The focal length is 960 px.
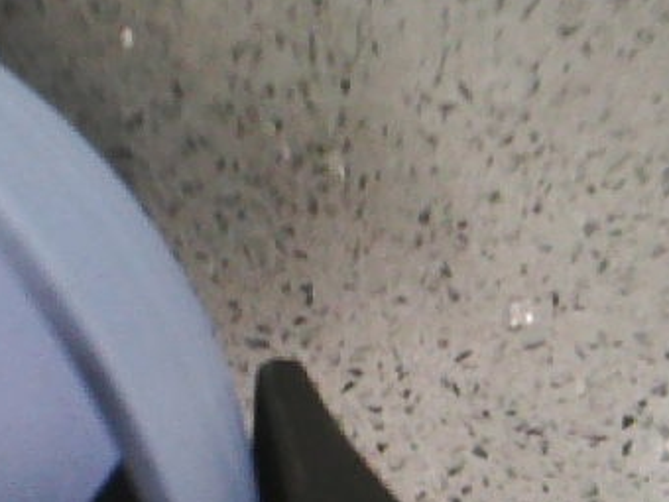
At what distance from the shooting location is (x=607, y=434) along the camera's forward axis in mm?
174

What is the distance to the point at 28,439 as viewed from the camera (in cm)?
14.3

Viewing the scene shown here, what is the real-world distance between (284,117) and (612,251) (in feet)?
0.198

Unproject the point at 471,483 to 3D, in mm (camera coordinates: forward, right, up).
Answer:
(174, 23, -40)

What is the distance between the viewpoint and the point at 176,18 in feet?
0.542

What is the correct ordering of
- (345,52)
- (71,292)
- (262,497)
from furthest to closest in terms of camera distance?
(345,52), (262,497), (71,292)

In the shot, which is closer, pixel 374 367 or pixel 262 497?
pixel 262 497

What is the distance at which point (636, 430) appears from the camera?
0.570ft

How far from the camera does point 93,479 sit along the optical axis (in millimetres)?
141

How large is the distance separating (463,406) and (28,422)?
0.244ft

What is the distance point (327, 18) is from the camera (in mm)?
166

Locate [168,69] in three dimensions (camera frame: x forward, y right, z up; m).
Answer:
(0.166, -0.029, 0.032)

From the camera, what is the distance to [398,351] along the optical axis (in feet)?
0.564

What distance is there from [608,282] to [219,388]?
89 millimetres

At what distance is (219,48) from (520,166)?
5.6 cm

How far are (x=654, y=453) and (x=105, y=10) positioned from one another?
121 millimetres

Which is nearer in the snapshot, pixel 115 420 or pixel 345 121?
pixel 115 420

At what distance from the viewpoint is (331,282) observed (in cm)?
17.1

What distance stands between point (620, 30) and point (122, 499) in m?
0.122

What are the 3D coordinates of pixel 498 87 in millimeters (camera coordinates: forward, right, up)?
(168, 28, 28)

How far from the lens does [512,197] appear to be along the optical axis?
6.69 inches

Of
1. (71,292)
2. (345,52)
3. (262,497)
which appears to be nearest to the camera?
(71,292)

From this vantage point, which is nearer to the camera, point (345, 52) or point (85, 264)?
point (85, 264)
